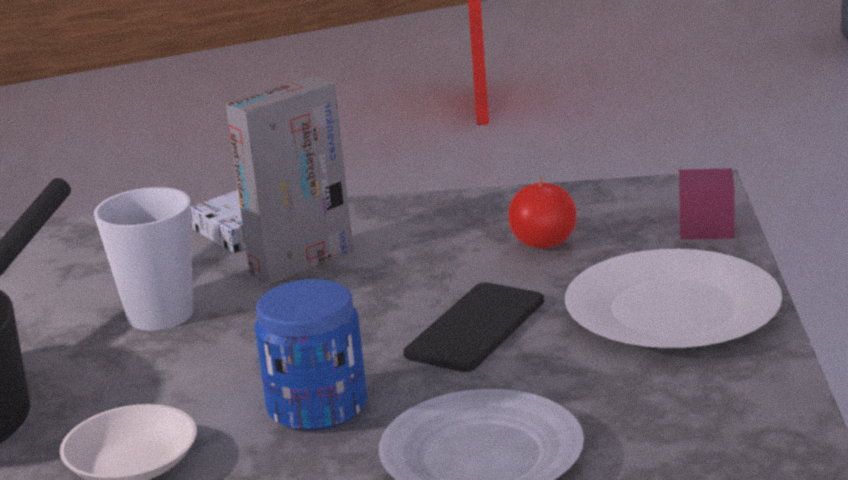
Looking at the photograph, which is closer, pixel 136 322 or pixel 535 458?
pixel 535 458

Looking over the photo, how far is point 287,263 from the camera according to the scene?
5.288 ft

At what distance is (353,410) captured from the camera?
135.3 centimetres

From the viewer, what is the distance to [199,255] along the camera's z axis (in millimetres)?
1682

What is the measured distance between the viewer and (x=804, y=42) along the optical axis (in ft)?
15.541

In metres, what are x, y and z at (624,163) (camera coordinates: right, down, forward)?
(0.498, -0.190, 4.026)

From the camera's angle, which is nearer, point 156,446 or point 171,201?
point 156,446

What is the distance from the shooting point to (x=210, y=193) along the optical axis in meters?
4.066

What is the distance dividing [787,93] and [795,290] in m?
1.162

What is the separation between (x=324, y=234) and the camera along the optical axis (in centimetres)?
163.0

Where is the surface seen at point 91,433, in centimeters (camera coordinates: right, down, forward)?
(-27.6, 16.1, 134.5)

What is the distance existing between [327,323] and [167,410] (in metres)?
0.162

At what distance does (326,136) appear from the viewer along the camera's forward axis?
5.236ft

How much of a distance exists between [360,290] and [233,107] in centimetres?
21.5

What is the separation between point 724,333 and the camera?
4.651 ft

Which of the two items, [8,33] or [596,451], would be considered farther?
[8,33]

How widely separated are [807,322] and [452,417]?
2024 millimetres
